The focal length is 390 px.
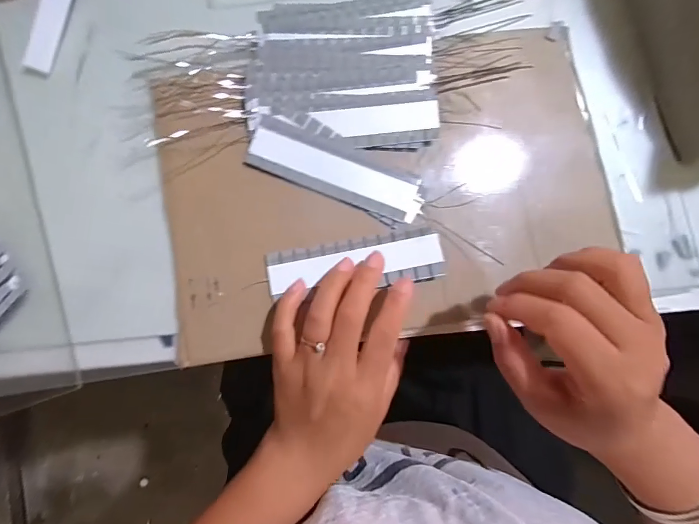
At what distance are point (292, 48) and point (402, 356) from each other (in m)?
0.253

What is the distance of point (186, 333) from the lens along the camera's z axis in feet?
0.919

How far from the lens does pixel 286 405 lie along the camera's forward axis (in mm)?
271

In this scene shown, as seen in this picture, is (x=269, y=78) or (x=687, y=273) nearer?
(x=269, y=78)

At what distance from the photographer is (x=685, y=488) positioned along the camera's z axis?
0.248 metres

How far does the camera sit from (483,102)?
1.010ft

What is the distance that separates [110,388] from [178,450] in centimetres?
24.7

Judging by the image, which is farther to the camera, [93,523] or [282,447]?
[93,523]

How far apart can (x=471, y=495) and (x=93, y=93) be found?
395mm

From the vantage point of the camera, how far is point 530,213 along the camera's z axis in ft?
1.002

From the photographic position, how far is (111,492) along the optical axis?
96.0cm

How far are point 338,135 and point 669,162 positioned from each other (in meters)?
0.260

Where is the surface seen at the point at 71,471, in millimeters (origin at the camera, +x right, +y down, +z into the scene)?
(-763, 569, 1040)

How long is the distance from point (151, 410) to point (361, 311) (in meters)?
1.010

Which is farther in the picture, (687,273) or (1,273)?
(687,273)

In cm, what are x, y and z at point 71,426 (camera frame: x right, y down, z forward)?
(-69.2, 40.5, 93.8)

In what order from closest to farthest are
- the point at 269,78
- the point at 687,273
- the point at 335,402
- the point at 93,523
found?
1. the point at 335,402
2. the point at 269,78
3. the point at 687,273
4. the point at 93,523

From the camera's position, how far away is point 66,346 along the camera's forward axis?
27.1 centimetres

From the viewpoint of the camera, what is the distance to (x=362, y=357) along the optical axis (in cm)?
25.9

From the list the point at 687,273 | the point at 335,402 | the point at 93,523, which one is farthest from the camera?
the point at 93,523

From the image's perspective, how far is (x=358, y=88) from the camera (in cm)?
29.5

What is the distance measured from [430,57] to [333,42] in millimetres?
77

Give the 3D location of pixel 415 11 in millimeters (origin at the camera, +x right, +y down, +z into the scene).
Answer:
(50, -198, 302)
